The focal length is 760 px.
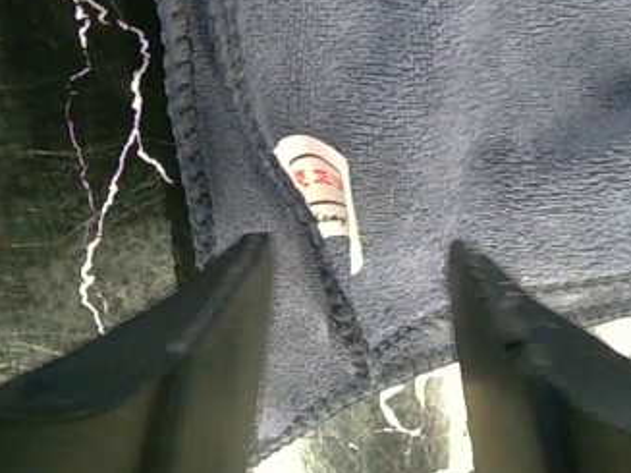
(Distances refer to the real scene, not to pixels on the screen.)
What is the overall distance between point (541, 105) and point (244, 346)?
91 mm

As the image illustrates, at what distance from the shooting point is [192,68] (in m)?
0.142

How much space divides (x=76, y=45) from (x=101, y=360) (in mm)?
70

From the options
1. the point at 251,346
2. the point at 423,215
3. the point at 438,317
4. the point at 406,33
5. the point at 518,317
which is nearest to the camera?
the point at 518,317

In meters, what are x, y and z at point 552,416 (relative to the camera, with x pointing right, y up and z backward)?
(0.022, -0.017, -0.071)

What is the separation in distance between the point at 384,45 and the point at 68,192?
69 millimetres

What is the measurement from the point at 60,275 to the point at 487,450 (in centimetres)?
9.3

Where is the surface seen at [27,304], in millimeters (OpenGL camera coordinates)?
(-58, -13, -158)

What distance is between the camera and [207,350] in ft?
0.317

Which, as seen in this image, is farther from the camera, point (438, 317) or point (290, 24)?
point (438, 317)

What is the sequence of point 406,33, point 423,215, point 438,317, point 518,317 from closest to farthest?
point 518,317
point 406,33
point 423,215
point 438,317

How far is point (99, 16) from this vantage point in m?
0.135

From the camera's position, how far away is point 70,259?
0.512 ft

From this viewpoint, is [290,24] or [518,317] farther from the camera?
[290,24]

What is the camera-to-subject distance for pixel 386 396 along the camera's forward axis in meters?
0.211

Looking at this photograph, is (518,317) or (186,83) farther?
(186,83)

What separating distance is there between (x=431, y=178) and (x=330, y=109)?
1.18 inches

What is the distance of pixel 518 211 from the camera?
0.176m

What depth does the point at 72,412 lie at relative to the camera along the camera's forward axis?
0.067 m

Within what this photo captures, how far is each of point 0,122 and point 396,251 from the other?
0.089m

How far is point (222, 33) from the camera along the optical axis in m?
0.138

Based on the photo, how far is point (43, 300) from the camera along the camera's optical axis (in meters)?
0.158

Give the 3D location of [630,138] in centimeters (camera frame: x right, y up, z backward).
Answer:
(7.3, 2.3, -16.8)
